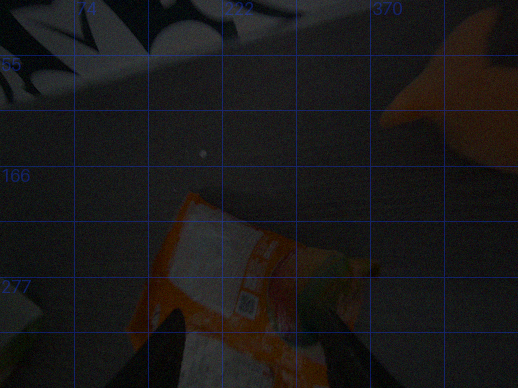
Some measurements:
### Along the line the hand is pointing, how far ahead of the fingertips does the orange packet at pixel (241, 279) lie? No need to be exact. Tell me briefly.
3 cm or so.

